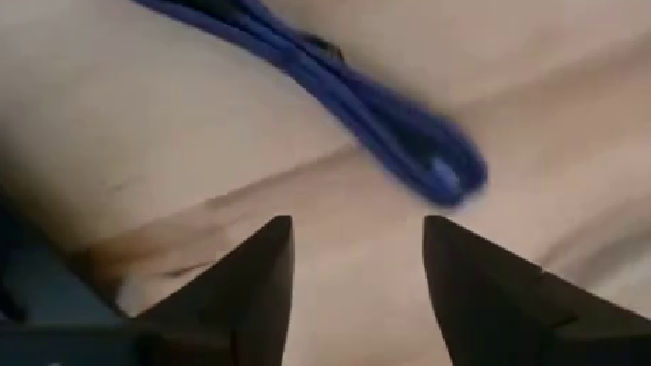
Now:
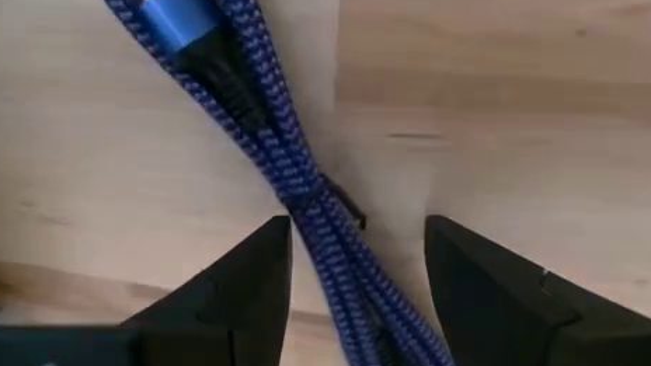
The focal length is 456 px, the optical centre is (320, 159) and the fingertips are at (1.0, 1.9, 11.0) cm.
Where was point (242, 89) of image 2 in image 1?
out of view
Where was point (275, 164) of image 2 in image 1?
[262, 38]
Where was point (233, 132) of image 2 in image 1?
[224, 28]
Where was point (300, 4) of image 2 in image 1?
out of view
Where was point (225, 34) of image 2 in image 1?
out of view
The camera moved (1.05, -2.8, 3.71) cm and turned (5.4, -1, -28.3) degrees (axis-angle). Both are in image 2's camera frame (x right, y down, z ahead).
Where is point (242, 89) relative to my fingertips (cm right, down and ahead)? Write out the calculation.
In image 1: out of view, so can't triangulate
Depth by eye: about 9.2 cm
Right of the camera = (x - centre x) * depth / focal length = (242 - 320) * 9.2 / 456 = -1.6 cm
Down from the camera = (y - centre y) * depth / focal length = (89 - 159) * 9.2 / 456 = -1.4 cm
Offset = (right, down, depth) - fingertips = (-1.6, -1.4, 9.2) - (1.0, 1.9, 11.0) = (-2.6, -3.3, -1.8) cm
Between the fingers? no
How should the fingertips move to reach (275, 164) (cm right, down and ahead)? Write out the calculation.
In image 1: (262, 38)
Lens distortion: small
Corrected for the turn = (262, 38) rotated by (-5.4, 1, 28.3) degrees = (323, 71)
Shift in y = 71 - 164 = -93 px
Pixels from centre = 71 - 159 = -88 px
Depth = (focal length * move down - pixels from centre * move ahead) / shift = (456 * (-2.8) - (-88) * 3.71) / (-93) = (-1276.8 - (-326.48)) / (-93) = -950.32 / (-93) = 10.2 cm
Right of the camera = (x - centre x) * depth / focal length = (275 - 320) * 10.2 / 456 = -1.0 cm
Down from the camera = (y - centre y) * depth / focal length = (164 - 159) * 10.2 / 456 = 0.1 cm
Offset = (right, down, depth) - fingertips = (-1.0, 0.1, 10.2) - (1.0, 1.9, 11.0) = (-2.0, -1.8, -0.8) cm
Between the fingers? no
